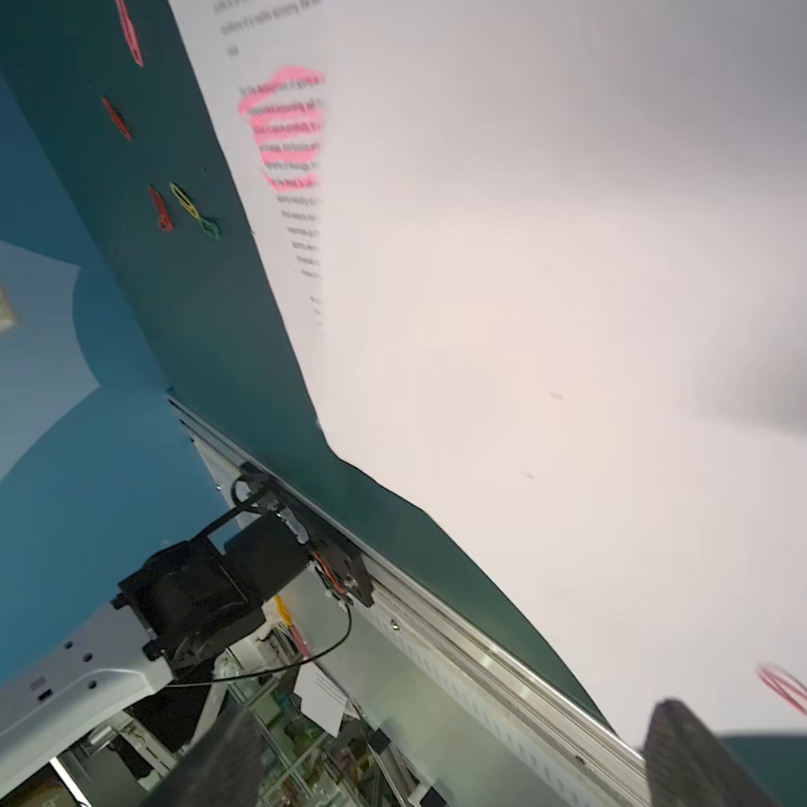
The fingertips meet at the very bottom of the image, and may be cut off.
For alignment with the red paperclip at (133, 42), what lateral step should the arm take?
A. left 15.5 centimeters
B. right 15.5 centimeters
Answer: A
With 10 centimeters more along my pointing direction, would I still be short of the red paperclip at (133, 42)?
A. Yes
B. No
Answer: A
